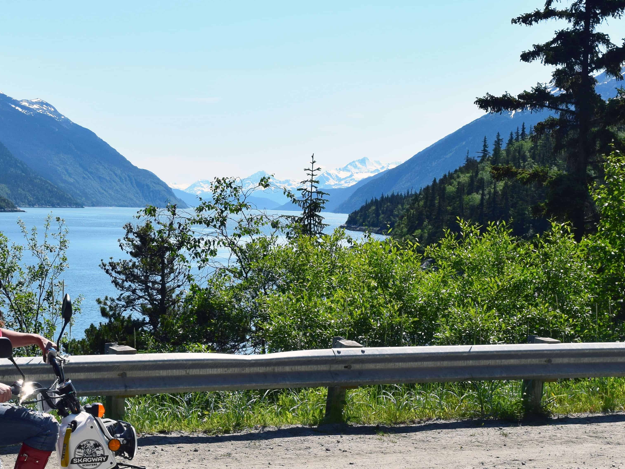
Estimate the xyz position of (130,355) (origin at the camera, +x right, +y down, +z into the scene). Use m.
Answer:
(-1.57, 1.05, 7.62)

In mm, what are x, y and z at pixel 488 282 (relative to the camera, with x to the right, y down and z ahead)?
(2762, 772, 14181)

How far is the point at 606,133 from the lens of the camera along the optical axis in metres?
32.9

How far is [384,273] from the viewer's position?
13.4 m

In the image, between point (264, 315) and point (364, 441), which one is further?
point (264, 315)

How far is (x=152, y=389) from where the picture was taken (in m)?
7.64

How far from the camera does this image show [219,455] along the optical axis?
22.9 feet

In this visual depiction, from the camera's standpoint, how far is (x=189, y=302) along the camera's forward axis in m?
17.1

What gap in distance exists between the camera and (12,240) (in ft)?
80.1

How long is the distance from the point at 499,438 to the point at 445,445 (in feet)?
1.97

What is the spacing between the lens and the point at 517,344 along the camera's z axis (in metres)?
8.97

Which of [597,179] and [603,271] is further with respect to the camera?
[597,179]

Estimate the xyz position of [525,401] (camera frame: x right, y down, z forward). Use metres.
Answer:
(2.07, 1.63, 8.74)

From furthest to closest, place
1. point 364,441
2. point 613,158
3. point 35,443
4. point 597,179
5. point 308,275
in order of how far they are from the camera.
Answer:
point 597,179, point 613,158, point 308,275, point 364,441, point 35,443

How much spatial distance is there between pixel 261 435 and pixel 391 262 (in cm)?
627

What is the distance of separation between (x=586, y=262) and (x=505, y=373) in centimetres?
853

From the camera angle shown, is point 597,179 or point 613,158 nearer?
point 613,158

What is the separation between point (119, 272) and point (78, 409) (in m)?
34.5

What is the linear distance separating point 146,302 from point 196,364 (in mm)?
30270

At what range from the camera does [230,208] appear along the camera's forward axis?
20658 mm

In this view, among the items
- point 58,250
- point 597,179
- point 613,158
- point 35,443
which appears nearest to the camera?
point 35,443

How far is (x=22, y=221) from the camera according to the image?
23.5 m

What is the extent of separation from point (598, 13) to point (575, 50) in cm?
166
